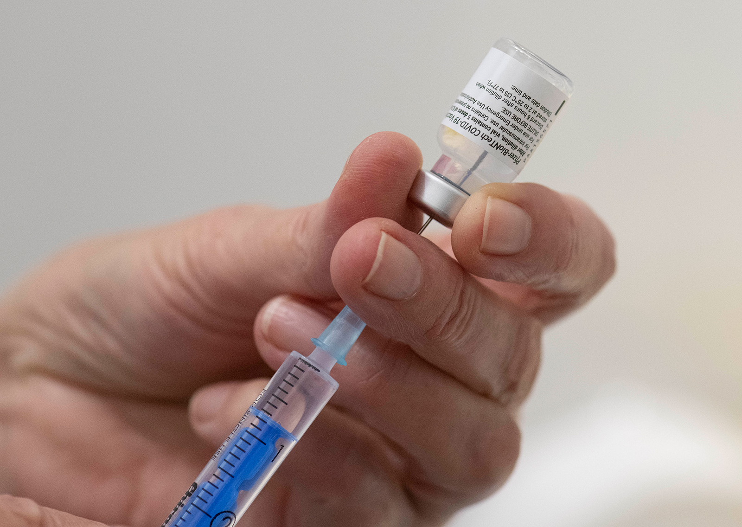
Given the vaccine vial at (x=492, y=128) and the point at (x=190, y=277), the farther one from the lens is the point at (x=190, y=277).
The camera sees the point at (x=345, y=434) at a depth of 23.3 centimetres.
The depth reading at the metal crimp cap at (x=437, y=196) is 18.5 centimetres.
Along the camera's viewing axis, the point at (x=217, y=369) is 27.5 centimetres out.
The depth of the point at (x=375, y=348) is 21.7 centimetres.
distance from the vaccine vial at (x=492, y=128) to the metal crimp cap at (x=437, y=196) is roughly 1.7 centimetres
